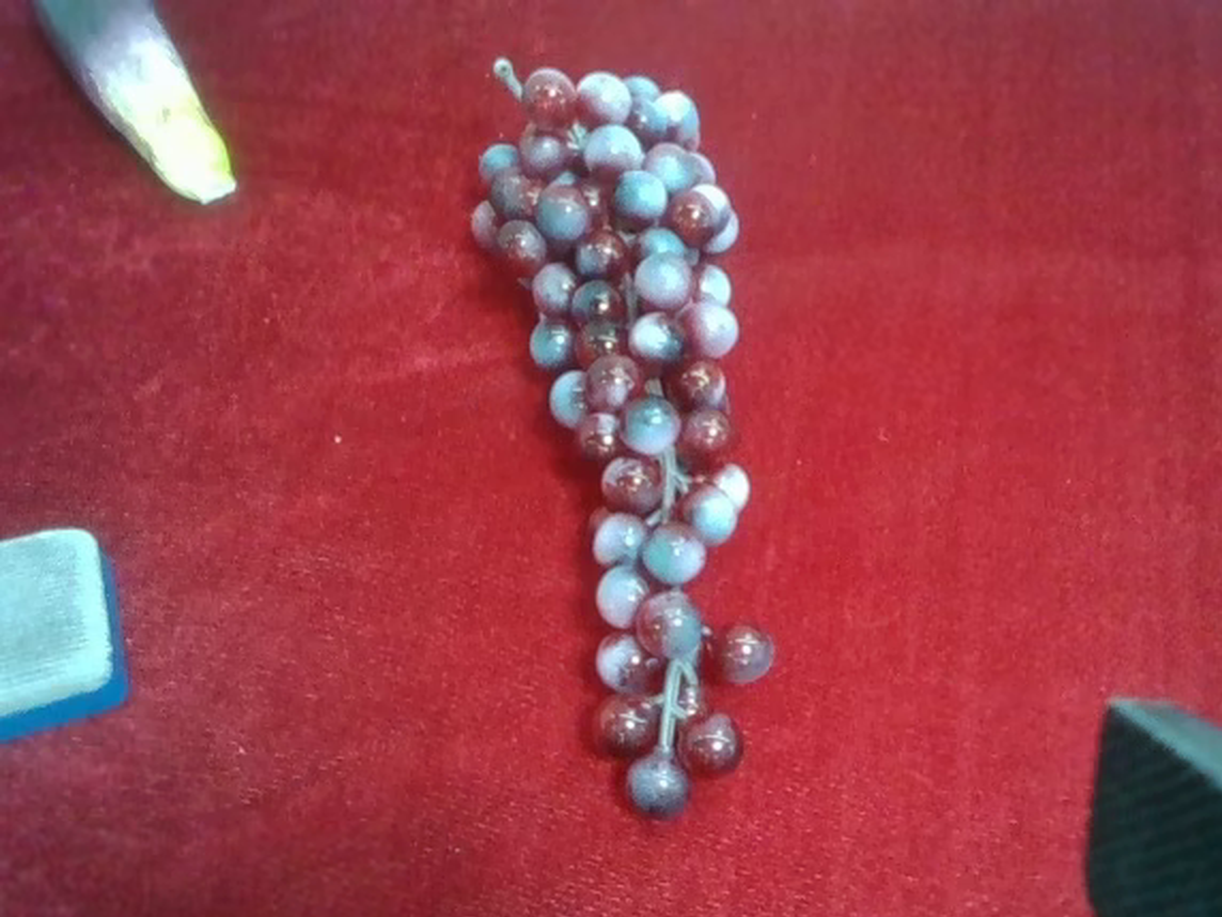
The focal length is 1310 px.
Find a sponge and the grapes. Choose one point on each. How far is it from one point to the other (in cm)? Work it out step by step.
Sponge: pixel (45, 620), depth ≈ 36.1 cm
Grapes: pixel (637, 405), depth ≈ 37.0 cm
Offset in the image plane ≈ 17.2 cm
Depth offset = 37.0 - 36.1 = 0.9 cm
Total distance = √(offset in the image plane² + depth offset²) = √(17.2² + 0.9²) = 17.2 cm
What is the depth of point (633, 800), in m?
0.34
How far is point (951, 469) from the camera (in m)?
0.41
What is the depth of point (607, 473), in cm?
37.2
